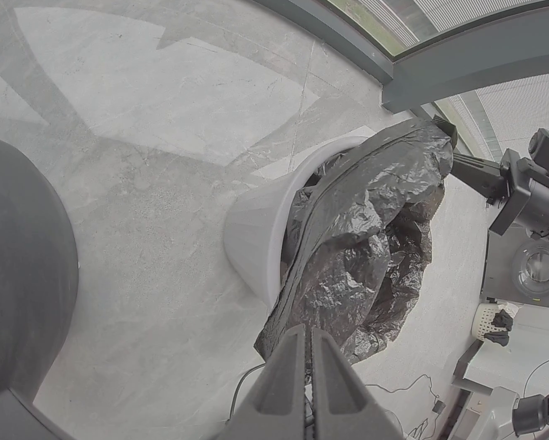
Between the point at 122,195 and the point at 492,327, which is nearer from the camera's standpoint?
the point at 122,195

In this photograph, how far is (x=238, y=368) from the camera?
37.8cm

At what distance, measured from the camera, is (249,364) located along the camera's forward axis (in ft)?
1.276

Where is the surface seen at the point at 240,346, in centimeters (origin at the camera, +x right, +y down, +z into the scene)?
(-7.0, 23.9, 38.0)

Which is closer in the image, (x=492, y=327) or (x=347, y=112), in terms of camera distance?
(x=347, y=112)

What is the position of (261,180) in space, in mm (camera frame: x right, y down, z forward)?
(-25, -71, 392)

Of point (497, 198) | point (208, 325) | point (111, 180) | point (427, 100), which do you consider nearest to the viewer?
point (497, 198)

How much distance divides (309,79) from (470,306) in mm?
1776

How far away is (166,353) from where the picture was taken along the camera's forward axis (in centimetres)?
31.8

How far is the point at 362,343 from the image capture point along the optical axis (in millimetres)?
186

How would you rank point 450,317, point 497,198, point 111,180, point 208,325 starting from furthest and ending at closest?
point 450,317
point 208,325
point 111,180
point 497,198

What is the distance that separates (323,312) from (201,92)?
38.2 cm

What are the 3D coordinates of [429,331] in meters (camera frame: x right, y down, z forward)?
(0.705, 0.531, 0.783)

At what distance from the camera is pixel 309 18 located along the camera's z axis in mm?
383

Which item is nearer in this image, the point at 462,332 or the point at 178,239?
the point at 178,239

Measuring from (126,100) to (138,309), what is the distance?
12.71 inches

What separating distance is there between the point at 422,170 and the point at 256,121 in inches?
13.14

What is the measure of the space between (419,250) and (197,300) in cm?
34.4

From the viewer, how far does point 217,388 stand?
358mm

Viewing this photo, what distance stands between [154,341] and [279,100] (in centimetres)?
49.1

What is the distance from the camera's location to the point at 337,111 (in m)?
0.469

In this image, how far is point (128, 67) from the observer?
27.5 centimetres

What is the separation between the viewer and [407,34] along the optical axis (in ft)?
1.298
